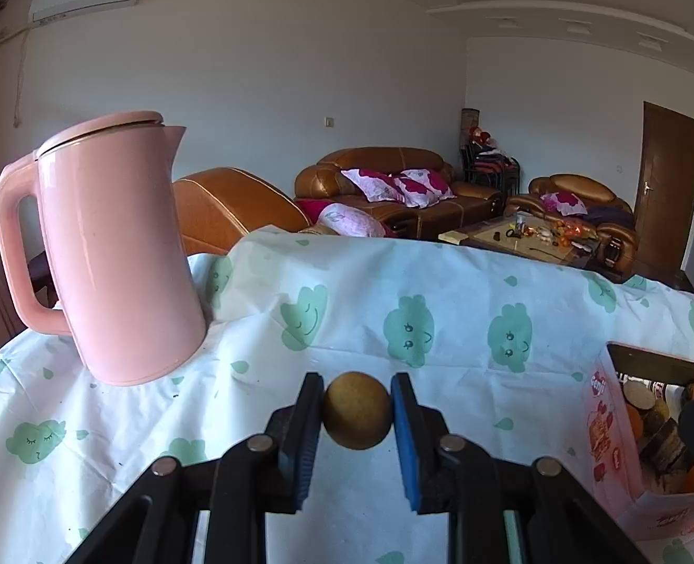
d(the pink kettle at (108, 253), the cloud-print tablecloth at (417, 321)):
26 centimeters.
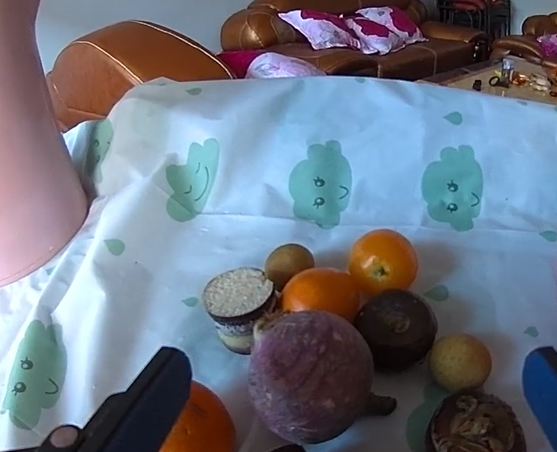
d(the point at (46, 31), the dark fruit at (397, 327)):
230 centimeters.
